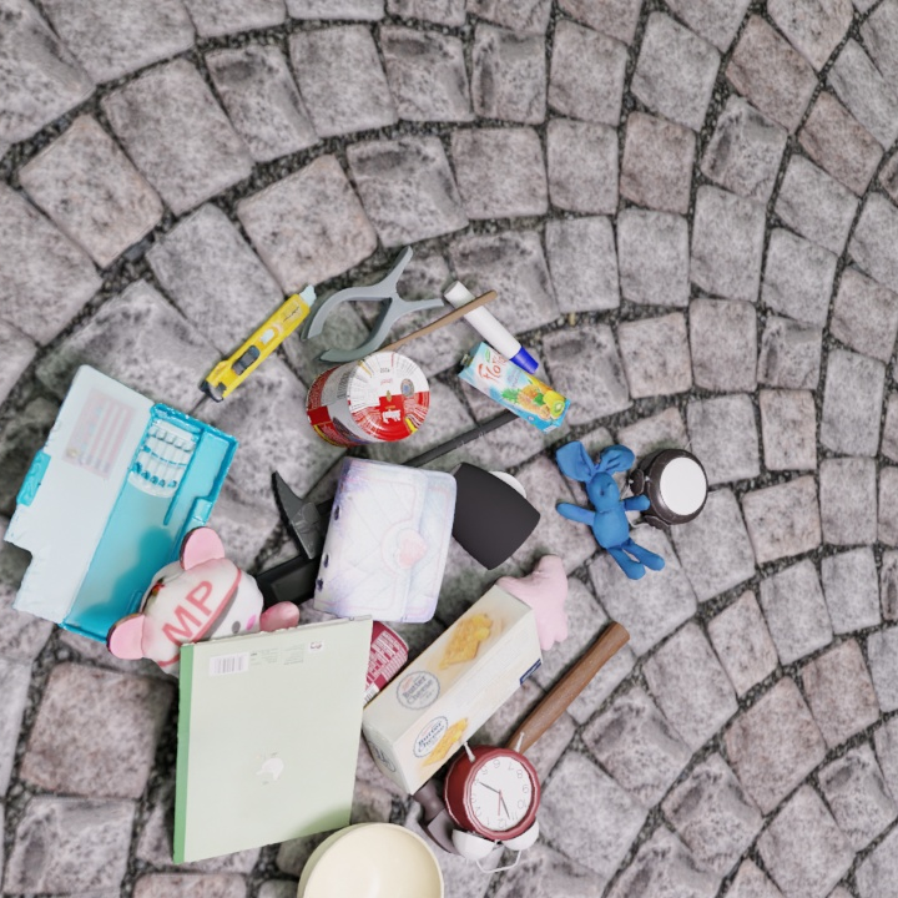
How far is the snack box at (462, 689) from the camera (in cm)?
117.9
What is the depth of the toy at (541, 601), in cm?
125.9
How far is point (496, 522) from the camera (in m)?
1.19
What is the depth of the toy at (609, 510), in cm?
130.4
